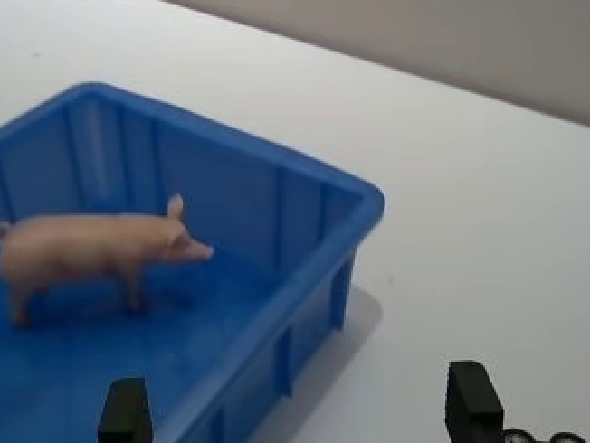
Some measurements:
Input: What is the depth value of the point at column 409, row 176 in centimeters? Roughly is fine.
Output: 44 cm
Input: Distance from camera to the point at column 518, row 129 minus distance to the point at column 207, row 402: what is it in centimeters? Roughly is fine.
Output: 26 cm
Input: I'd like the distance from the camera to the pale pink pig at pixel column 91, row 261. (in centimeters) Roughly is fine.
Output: 32 cm
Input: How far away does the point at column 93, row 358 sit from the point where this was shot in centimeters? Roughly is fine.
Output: 32 cm
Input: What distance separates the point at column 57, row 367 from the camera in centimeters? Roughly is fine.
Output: 31 cm
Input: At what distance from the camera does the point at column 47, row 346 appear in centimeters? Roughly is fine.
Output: 32 cm
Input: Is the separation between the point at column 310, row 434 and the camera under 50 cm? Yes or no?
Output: yes
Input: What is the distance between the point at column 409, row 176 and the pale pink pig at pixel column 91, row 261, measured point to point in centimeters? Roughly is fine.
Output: 21 cm
